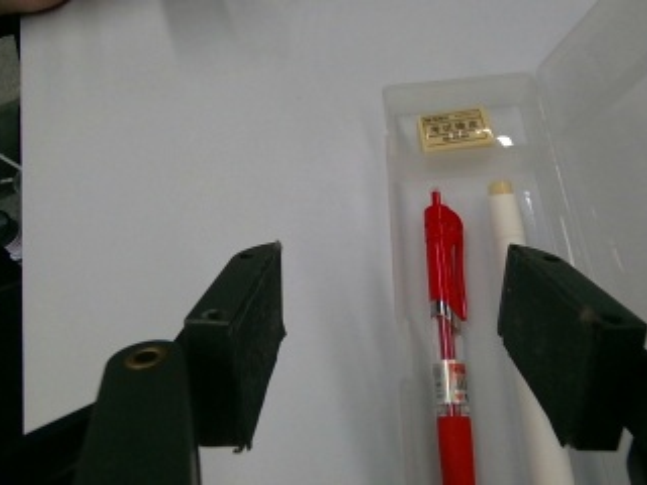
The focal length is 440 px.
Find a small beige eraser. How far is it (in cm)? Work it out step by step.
Position in the image: (453, 128)
Edges: (418, 135), (491, 126)
Apparent span = sqrt((491 - 418)^2 + (135 - 126)^2) = 74 px
True span: about 3.4 cm
Distance = focal length * true span / apparent span = 440 * 3.4 / 74 = 20.2 cm
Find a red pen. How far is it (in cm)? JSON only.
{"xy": [447, 273], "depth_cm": 17.8}
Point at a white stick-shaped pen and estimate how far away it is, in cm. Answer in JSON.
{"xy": [508, 217], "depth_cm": 18.2}
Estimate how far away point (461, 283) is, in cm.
17.9
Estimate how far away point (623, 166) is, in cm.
19.8
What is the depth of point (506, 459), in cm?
15.6
